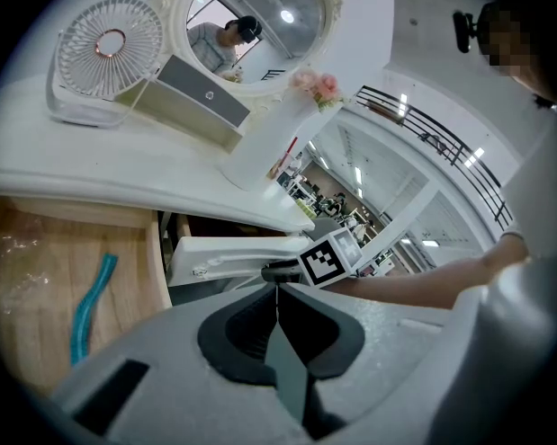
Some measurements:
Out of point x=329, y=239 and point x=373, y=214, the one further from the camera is point x=373, y=214.
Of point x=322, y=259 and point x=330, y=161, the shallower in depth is point x=322, y=259.
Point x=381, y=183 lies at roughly 342.4 centimeters from the camera.
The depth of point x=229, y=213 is 21.0 centimeters.
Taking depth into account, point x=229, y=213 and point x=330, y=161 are 476.6 centimeters apart.
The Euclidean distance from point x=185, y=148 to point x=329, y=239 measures 32.9 centimeters.
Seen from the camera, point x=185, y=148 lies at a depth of 23.3 centimeters.
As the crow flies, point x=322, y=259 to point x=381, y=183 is 458.0 centimeters.
